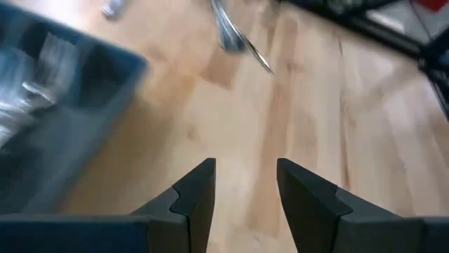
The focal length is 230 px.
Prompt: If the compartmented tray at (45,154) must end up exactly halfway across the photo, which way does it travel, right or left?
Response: right

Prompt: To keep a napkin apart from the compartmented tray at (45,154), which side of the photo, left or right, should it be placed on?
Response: right

